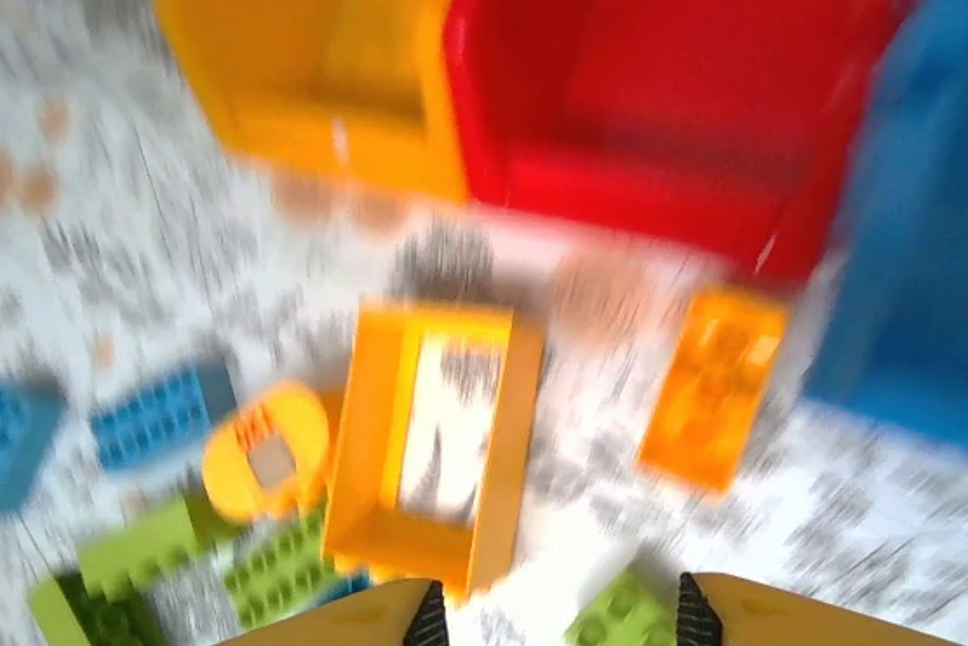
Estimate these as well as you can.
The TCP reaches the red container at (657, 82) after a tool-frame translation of 3.9 centimeters to the right, 5.4 centimeters up and 20.6 centimeters forward.
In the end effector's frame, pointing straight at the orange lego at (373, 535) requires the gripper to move down.
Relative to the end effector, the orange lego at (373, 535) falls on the left.
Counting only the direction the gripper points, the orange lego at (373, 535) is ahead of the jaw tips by 13.9 centimeters.
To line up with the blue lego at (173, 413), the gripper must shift left.
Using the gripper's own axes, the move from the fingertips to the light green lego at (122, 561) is 18.0 centimeters to the left, 12.7 centimeters down and 14.8 centimeters forward.
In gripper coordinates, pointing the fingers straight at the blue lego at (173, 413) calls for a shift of 16.6 centimeters to the left and 7.8 centimeters down.
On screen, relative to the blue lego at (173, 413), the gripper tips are lower.
